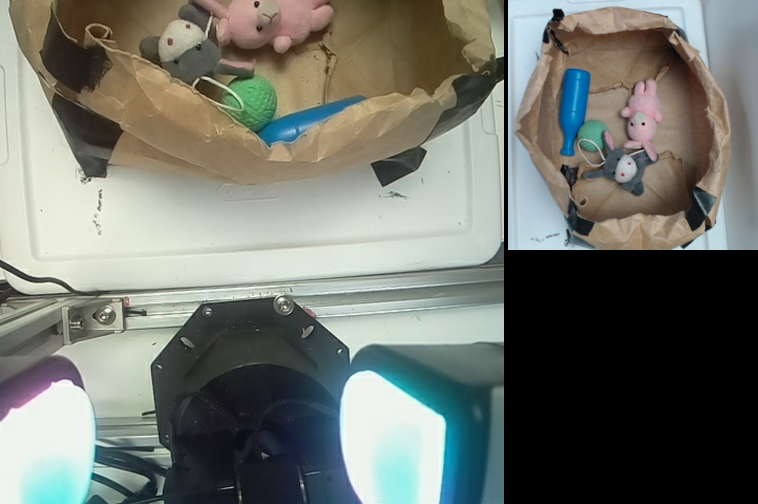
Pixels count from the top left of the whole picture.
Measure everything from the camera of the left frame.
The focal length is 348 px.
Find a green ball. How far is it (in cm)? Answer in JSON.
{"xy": [252, 100], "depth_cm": 24.2}
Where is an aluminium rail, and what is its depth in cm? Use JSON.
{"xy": [168, 306], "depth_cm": 30.5}
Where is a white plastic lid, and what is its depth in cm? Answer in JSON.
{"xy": [252, 225], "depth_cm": 29.1}
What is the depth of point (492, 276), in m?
0.275
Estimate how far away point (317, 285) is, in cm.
28.7
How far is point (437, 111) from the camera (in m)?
0.157
